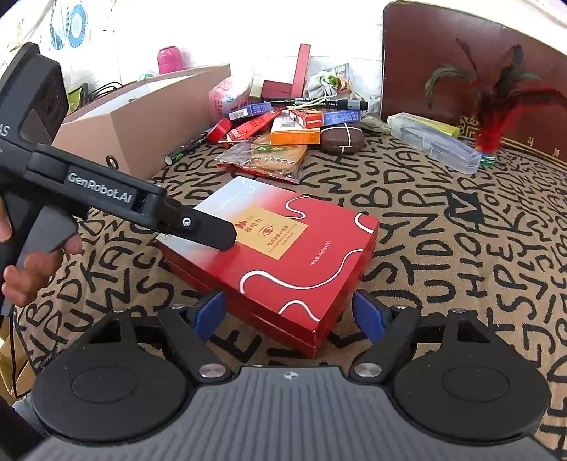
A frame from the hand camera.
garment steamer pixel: No garment steamer visible
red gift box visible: 1
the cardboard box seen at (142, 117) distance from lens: 0.298 meters
